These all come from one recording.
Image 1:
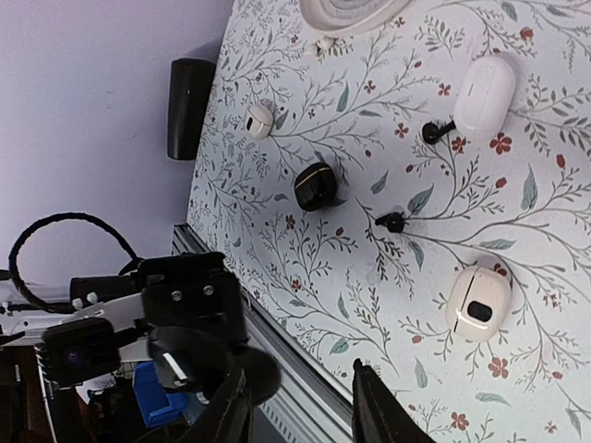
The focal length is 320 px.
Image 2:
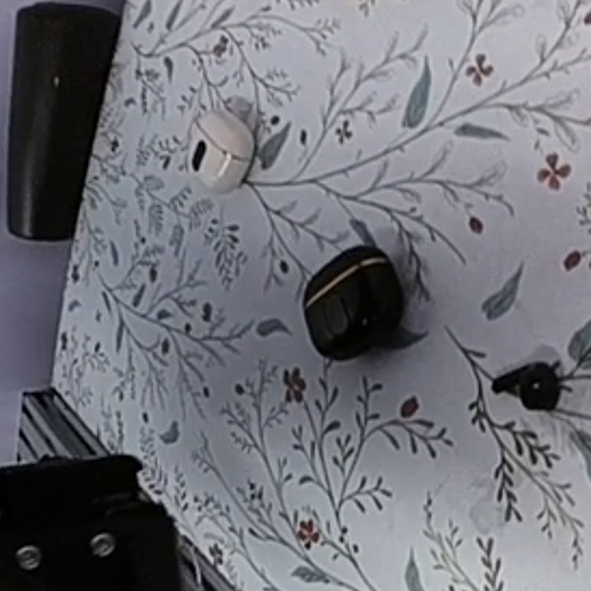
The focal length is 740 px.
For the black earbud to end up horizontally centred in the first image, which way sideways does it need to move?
left
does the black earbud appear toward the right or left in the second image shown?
right
